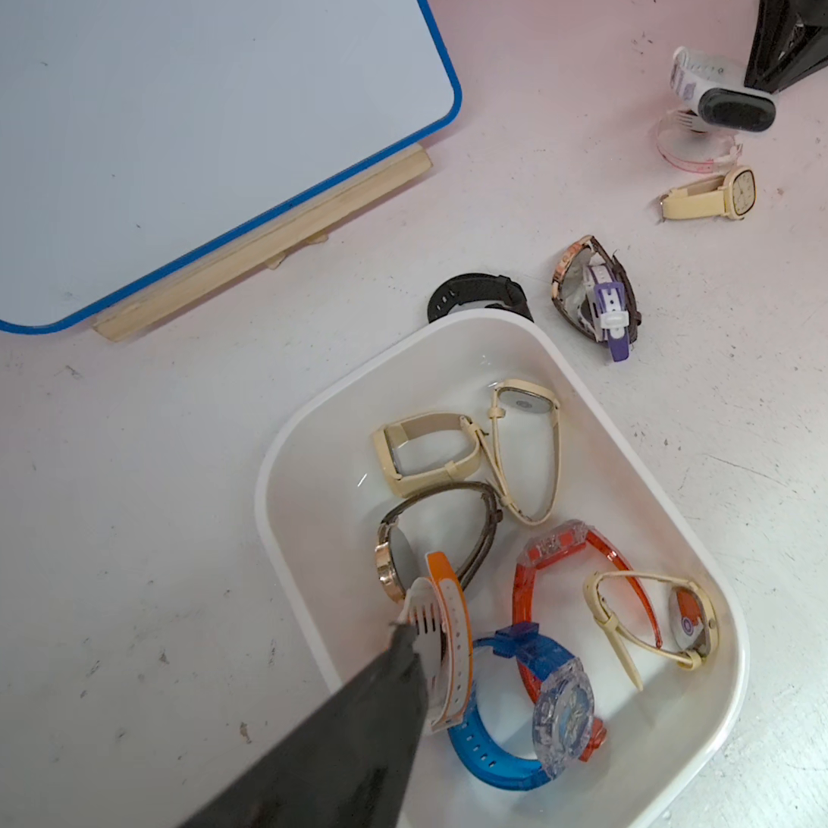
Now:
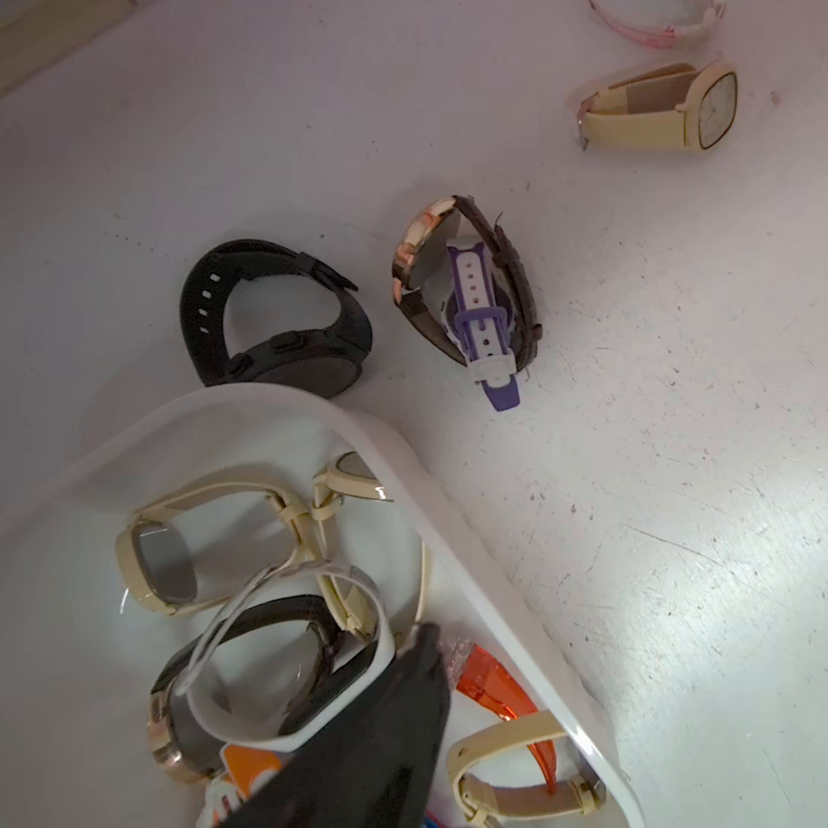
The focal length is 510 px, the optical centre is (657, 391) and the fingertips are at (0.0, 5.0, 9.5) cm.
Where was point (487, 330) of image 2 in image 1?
[612, 295]
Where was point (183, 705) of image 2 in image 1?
[399, 537]
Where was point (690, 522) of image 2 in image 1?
[755, 452]
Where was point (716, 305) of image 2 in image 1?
[757, 306]
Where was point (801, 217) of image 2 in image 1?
[808, 252]
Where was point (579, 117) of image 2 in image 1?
[658, 207]
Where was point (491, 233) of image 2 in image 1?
[610, 259]
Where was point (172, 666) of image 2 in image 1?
[394, 512]
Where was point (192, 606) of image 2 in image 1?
[408, 480]
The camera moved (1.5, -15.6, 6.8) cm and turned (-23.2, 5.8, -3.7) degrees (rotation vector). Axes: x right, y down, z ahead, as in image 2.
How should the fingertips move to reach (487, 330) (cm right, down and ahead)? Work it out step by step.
Same point in image 1: (612, 295)
Lens distortion: small
Without the rotation = (612, 295) rotated by (23.2, -5.8, 3.7) degrees = (560, 40)
Parallax in y = 40 - 330 = -290 px
Pixels from centre = 40 - 391 = -351 px
Depth = (focal length * move down - pixels from centre * move ahead) / parallax = (510 * (-15.6) - (-351) * 6.8) / (-290) = (-7956 - (-2386.8)) / (-290) = -5569.2 / (-290) = 19.2 cm
Right of the camera ~ -6.4 cm
Down from the camera ~ -2.1 cm
From the fingertips = (right, down, depth) - fingertips = (-6.4, -2.1, 19.2) - (0.0, 5.0, 9.5) = (-6.4, -7.1, 9.7) cm
Between the fingers? no
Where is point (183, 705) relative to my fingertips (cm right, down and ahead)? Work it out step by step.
Same point in image 1: (399, 537)
Lens distortion: small
Without the rotation = (399, 537) rotated by (23.2, -5.8, 3.7) degrees = (335, 309)
Parallax in y = 309 - 705 = -396 px
Pixels from centre = 309 - 391 = -82 px
Depth = (focal length * move down - pixels from centre * move ahead) / parallax = (510 * (-15.6) - (-82) * 6.8) / (-396) = (-7956 - (-557.6)) / (-396) = -7398.4 / (-396) = 18.7 cm
Right of the camera ~ -17.5 cm
Down from the camera ~ 10.8 cm
From the fingertips = (right, down, depth) - fingertips = (-17.5, 10.8, 18.7) - (0.0, 5.0, 9.5) = (-17.5, 5.8, 9.2) cm
Between the fingers? no
